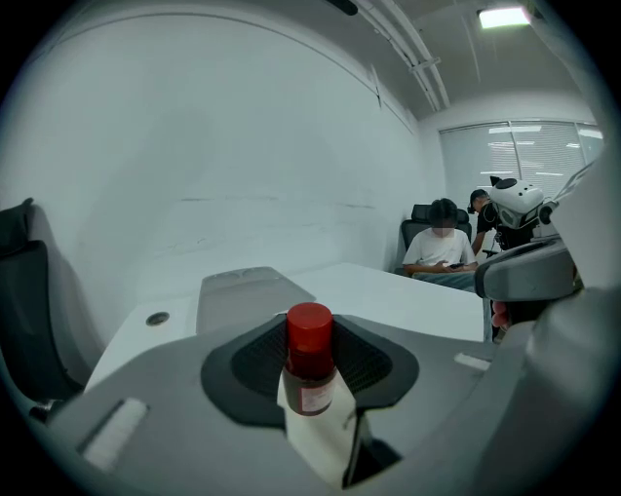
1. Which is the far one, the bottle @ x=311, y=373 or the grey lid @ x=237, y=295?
grey lid
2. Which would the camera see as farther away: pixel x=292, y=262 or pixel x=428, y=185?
pixel x=428, y=185
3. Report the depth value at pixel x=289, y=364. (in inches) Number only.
3.8
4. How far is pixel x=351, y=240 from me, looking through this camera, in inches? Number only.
32.1
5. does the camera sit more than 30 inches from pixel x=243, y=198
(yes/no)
no
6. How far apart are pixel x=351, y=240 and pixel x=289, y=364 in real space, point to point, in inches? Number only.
30.4
